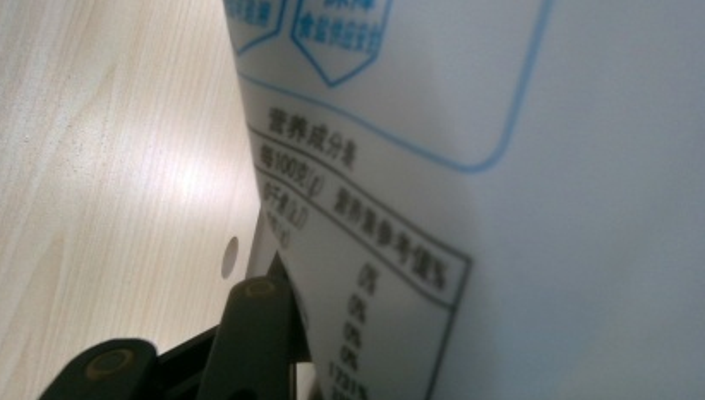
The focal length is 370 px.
Q: For this image, is pixel x=198, y=148 less than 0.2 m away from the camera? Write 1 for yes and 0 for no.
A: 0
Q: Of pixel x=186, y=215 and pixel x=91, y=175, is the latter farther from the camera? Write 1 for yes and 0 for no.
A: 0
Q: Now determine: pixel x=59, y=110 or pixel x=144, y=325, which is farther from the camera?
A: pixel x=144, y=325
Q: At what distance from the camera does pixel x=83, y=48 appear?
A: 0.166 m
